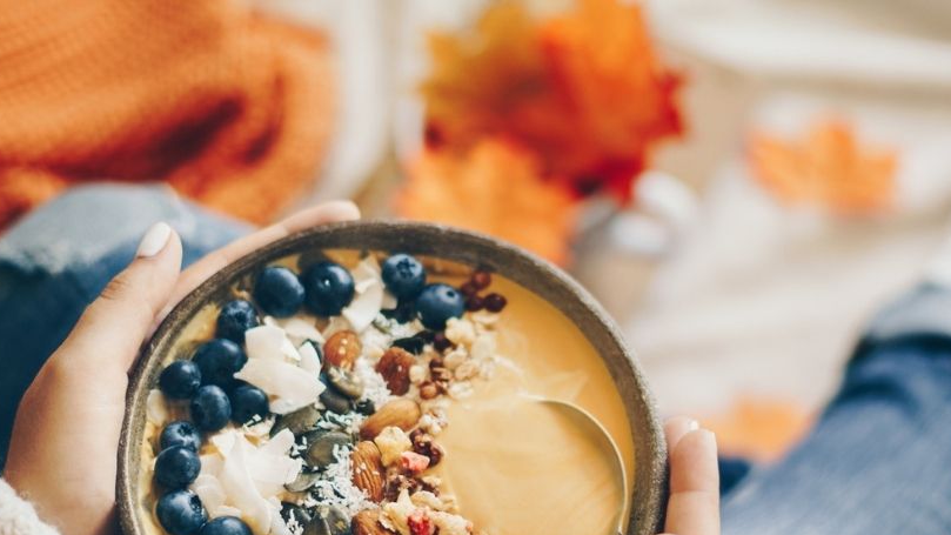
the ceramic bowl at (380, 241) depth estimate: 41.1 centimeters
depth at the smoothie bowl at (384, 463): 38.5 centimeters
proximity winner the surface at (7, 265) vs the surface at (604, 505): the surface at (604, 505)
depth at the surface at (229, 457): 37.8 centimeters
